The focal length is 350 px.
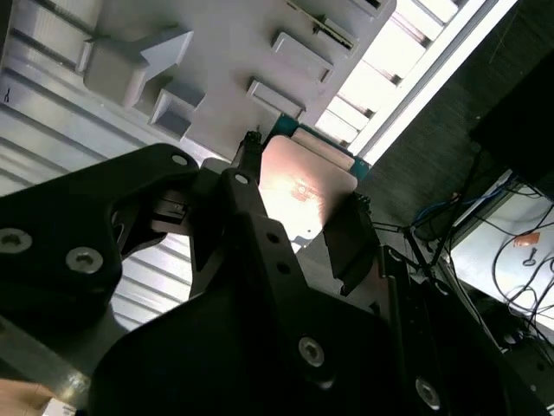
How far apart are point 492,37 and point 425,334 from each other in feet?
4.271

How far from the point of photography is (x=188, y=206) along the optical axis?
103 mm

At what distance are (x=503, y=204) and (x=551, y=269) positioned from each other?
44.8 cm

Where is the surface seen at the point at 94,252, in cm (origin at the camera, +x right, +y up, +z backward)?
(-3.5, -0.9, -6.5)

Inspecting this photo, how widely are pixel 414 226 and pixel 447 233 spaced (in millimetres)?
164

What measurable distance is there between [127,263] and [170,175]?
411 mm

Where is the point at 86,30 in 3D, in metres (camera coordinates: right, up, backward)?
(-0.173, 0.161, -0.311)

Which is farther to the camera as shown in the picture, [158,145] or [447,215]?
[447,215]

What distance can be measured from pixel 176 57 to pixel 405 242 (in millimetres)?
1283

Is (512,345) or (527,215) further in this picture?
(512,345)

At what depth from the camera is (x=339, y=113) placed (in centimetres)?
34.9

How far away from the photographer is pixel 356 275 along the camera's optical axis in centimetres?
12.5

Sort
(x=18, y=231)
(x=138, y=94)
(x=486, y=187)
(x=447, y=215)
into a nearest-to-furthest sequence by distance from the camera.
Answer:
(x=18, y=231) < (x=138, y=94) < (x=486, y=187) < (x=447, y=215)

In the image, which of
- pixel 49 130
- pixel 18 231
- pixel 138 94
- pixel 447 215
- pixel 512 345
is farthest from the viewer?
pixel 512 345

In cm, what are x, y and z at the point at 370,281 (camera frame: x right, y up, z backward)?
(3.0, -2.4, -10.9)

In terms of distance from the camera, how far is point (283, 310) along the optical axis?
0.066 metres

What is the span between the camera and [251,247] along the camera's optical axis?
0.263 ft

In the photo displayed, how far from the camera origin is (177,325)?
0.064 meters

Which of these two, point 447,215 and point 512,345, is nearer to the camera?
point 447,215

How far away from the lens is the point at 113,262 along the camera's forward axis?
0.216 feet

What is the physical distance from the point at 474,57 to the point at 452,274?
2.389 feet

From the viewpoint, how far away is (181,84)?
0.326 metres

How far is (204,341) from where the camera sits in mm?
63
